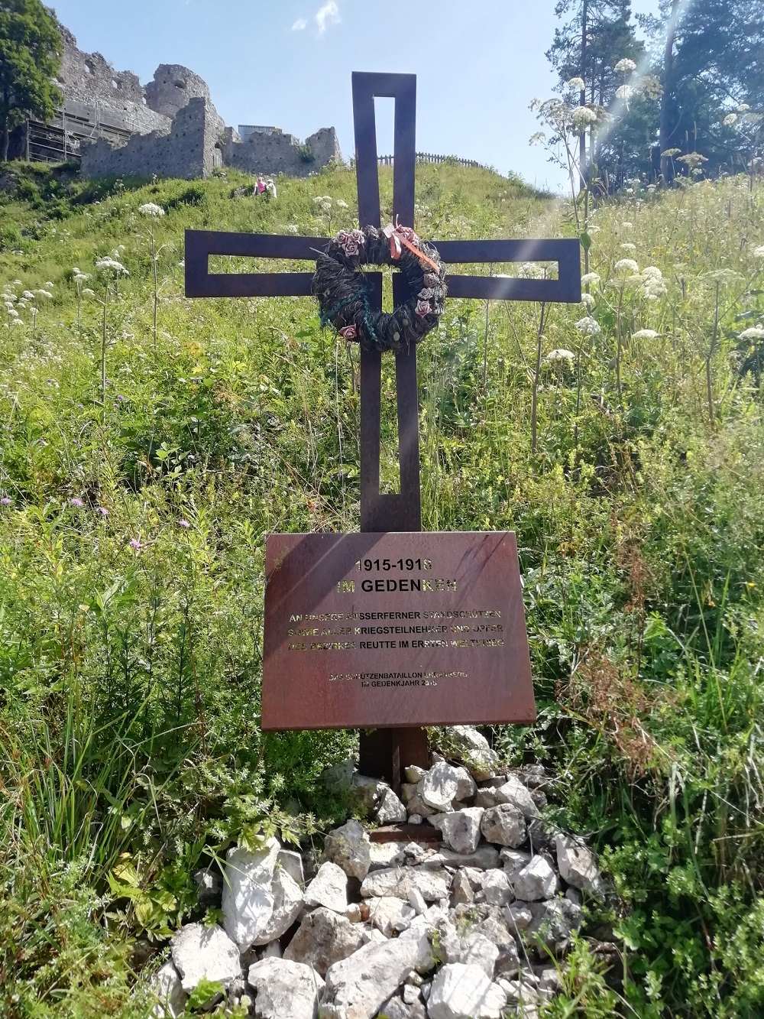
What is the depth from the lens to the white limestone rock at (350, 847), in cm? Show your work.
Edge pixels: (351, 819), (351, 878)
Real size across the line of sight ~ 18.1 cm
Size in pixels = 878 - 819 = 59 px
Focal length ~ 650 px
Depth = focal length * real size / size in pixels = 650 * 18.1 / 59 = 199.4 cm
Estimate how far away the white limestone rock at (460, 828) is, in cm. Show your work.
Edge pixels: (430, 822), (481, 822)
Real size across the line of sight ~ 16.4 cm
Size in pixels = 481 - 430 = 51 px
Depth = focal length * real size / size in pixels = 650 * 16.4 / 51 = 209.0 cm
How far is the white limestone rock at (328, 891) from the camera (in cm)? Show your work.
Edge pixels: (329, 861), (329, 910)
Real size across the line of sight ~ 14.2 cm
Size in pixels = 910 - 861 = 49 px
Depth = focal length * real size / size in pixels = 650 * 14.2 / 49 = 188.4 cm
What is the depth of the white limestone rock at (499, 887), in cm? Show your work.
Edge pixels: (498, 869), (498, 906)
Real size across the line of sight ~ 11.2 cm
Size in pixels = 906 - 869 = 37 px
Depth = focal length * real size / size in pixels = 650 * 11.2 / 37 = 196.8 cm
